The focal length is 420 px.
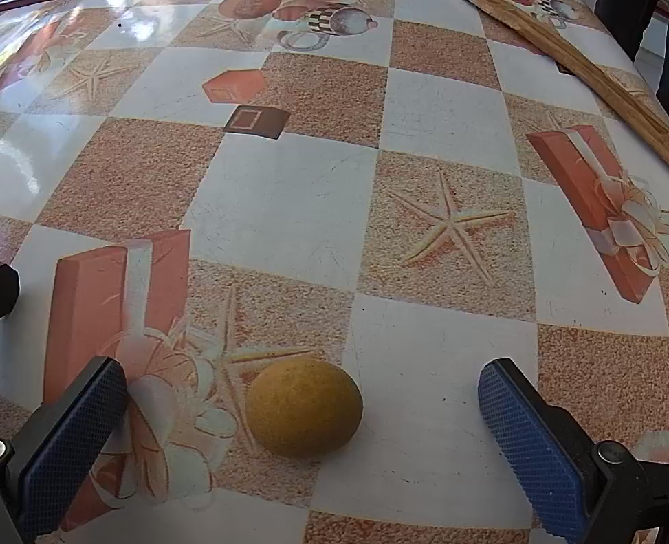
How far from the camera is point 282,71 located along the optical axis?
0.630 feet

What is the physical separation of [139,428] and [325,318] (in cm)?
6.3

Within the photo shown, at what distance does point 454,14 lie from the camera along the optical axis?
24.7 cm

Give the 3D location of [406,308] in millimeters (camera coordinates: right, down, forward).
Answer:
(22, 11, 130)

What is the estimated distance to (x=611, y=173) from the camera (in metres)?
0.170

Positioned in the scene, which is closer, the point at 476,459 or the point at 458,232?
the point at 476,459

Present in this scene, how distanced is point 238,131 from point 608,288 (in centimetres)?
16.2

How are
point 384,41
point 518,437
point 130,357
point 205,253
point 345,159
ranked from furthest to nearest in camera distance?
point 384,41 → point 345,159 → point 205,253 → point 130,357 → point 518,437

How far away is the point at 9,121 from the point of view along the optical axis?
16.8 centimetres

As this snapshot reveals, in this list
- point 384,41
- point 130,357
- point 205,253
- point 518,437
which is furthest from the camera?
point 384,41

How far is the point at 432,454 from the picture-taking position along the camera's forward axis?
0.106 m

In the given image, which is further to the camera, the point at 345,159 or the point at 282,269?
the point at 345,159

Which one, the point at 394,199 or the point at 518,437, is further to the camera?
the point at 394,199

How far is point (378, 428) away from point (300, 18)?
231mm

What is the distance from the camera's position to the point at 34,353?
0.361 feet

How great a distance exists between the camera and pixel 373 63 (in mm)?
201

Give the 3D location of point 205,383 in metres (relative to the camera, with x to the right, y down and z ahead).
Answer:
(-0.035, 0.032, 0.113)

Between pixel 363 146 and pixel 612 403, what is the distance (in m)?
0.135

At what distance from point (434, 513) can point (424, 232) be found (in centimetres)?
9.1

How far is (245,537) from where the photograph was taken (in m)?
0.091

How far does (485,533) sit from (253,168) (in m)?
0.145

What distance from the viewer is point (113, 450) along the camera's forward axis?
0.099 meters

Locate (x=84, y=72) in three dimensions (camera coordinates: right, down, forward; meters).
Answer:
(-0.141, -0.112, 0.192)
